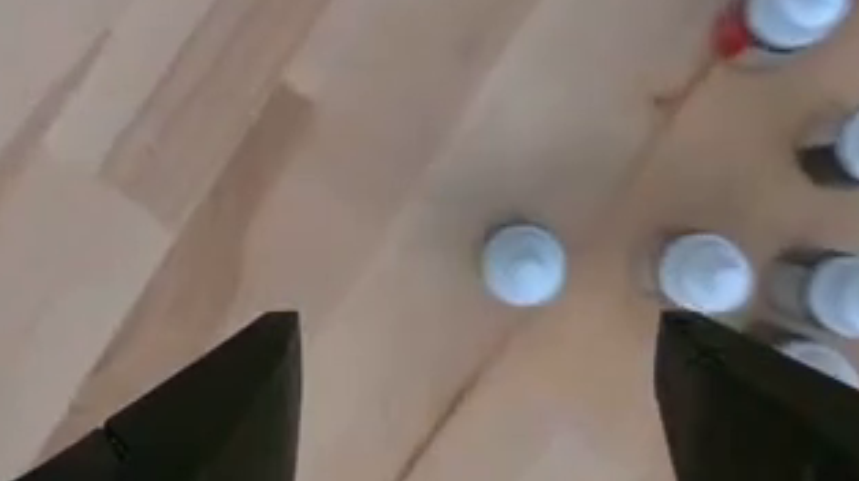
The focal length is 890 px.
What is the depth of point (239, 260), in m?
0.231
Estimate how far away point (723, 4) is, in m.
0.225
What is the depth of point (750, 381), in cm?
8.8
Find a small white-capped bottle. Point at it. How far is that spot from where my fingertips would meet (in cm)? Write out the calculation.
Where the fingertips would meet: at (498, 359), depth ~ 10.9 cm
Small white-capped bottle: at (523, 252), depth ~ 18.8 cm
Ahead = object depth - fingertip depth = 18.8 - 10.9 = 7.9 cm
Right of the fingertips ~ 1.3 cm
Down from the fingertips ~ -0.9 cm
Straight-line distance = sqrt(ahead**2 + right**2 + down**2) = sqrt(7.9**2 + 1.3**2 + (-0.9)**2) = 8.1 cm
